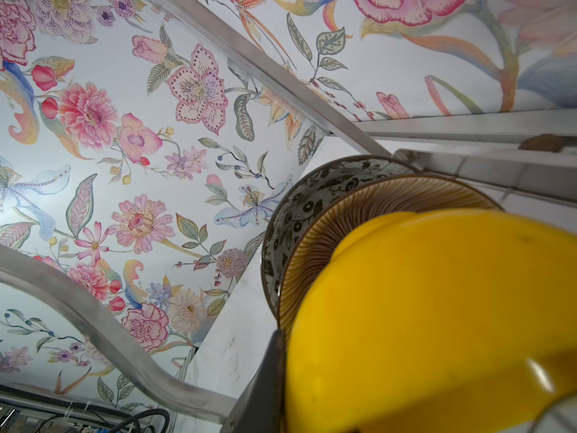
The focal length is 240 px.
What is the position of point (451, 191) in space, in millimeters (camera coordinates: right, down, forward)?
(66, -10, 96)

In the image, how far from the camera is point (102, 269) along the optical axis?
25.77 inches

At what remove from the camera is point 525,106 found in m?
0.202

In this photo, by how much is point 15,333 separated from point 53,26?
71.7cm

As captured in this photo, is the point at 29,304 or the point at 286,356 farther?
the point at 29,304

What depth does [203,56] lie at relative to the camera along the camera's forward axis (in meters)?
0.537

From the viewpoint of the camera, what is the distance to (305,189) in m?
0.131

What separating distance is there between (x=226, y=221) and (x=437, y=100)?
542 mm

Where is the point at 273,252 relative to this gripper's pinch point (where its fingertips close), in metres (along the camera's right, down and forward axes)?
(-0.011, -0.029, 0.037)

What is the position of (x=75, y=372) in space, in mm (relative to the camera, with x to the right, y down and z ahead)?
(-619, 424, 733)

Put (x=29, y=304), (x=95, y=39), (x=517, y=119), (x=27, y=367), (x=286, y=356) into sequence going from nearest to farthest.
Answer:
(x=286, y=356) < (x=517, y=119) < (x=95, y=39) < (x=29, y=304) < (x=27, y=367)

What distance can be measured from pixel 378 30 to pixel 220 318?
65.2 centimetres

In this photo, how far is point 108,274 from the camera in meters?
0.661

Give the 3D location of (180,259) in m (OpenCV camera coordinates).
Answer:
(-0.300, 0.109, 0.681)

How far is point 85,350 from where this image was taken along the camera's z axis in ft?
2.350

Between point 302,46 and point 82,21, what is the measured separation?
471 millimetres

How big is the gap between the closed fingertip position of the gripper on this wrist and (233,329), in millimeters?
481

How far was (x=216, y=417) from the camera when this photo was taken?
22.1cm

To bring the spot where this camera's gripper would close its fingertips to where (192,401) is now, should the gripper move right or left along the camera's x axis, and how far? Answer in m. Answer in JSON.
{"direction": "left", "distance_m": 0.086}

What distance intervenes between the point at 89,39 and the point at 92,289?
0.563 m

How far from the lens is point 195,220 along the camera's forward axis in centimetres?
65.4

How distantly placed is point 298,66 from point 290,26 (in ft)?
0.365

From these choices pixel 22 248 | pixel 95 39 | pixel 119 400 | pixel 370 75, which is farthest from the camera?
pixel 119 400

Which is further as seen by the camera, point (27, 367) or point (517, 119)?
point (27, 367)

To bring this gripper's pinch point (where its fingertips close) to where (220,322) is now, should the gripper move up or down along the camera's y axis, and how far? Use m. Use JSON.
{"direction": "down", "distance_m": 0.202}

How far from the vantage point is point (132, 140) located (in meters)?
0.569

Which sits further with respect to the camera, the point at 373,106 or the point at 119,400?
the point at 119,400
